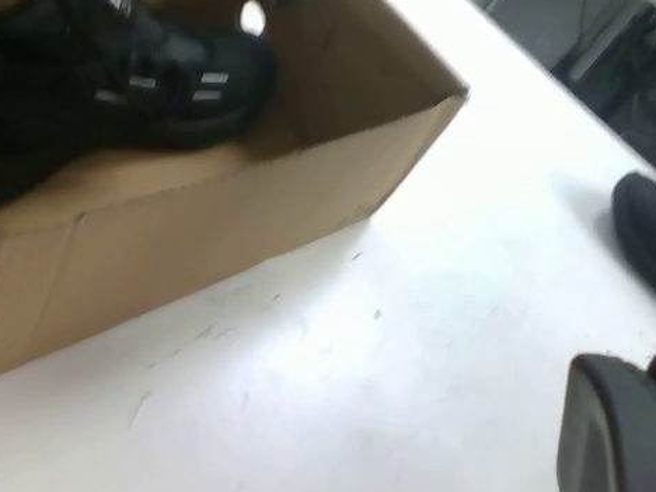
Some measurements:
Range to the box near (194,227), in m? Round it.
0.41 metres
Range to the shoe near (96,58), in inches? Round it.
18 inches
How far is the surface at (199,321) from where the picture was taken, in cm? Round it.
48 centimetres
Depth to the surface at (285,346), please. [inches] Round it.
20 inches
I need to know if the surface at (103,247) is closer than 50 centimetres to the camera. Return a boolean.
True
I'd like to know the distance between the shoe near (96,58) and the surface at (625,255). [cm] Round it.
46 centimetres
